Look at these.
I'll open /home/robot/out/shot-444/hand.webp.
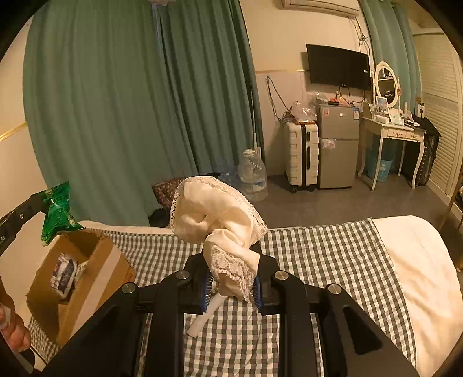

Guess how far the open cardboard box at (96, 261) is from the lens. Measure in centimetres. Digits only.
25.7
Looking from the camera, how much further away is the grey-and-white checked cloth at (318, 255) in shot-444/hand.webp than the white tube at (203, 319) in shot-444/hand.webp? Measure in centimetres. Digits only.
7.7
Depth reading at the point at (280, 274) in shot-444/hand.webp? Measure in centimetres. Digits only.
7.6
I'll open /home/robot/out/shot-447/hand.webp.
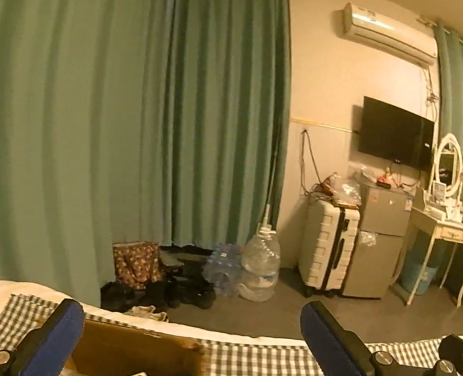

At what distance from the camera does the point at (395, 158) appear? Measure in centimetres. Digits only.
177.3
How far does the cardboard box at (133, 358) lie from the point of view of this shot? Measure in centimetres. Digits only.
28.1
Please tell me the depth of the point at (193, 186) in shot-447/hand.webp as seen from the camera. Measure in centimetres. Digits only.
207.1
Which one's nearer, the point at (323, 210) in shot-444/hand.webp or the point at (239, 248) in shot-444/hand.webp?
point at (239, 248) in shot-444/hand.webp
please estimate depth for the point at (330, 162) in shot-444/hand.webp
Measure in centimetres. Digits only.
141.1
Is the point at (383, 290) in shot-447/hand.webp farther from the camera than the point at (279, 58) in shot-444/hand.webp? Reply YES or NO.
YES
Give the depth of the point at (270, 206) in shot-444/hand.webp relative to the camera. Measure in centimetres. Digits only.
152.5
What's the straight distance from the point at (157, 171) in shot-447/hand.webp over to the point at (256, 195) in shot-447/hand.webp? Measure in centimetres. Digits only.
77.6
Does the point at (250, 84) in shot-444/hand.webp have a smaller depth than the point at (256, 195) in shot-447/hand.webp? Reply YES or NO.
YES
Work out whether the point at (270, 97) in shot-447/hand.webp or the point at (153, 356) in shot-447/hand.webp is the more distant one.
point at (270, 97) in shot-447/hand.webp
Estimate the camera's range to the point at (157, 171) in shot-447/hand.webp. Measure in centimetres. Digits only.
190.5
